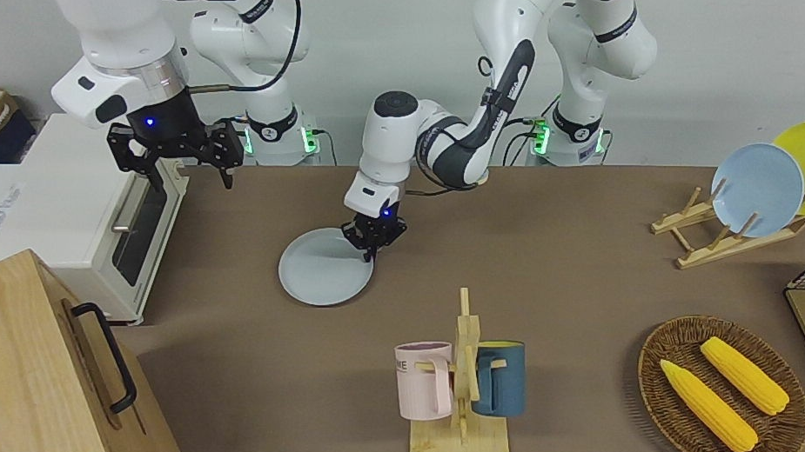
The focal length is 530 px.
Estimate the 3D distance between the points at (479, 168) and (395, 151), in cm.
14.3
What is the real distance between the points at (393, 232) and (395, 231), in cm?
0.5
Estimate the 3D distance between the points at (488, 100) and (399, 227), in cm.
31.5
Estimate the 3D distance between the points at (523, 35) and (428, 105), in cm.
18.5
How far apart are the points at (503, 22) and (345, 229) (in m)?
0.451
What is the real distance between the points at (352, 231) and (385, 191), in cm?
14.0
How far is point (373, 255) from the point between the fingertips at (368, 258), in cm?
2.1
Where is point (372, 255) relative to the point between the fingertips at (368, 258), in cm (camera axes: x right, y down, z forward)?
0.9, -0.7, -1.9
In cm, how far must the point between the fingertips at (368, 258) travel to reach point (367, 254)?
2.3
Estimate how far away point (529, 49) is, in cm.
83.4
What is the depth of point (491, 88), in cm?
84.4
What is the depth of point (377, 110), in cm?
83.2
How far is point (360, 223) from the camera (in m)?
0.993
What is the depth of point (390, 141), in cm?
84.4
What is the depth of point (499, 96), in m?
0.840
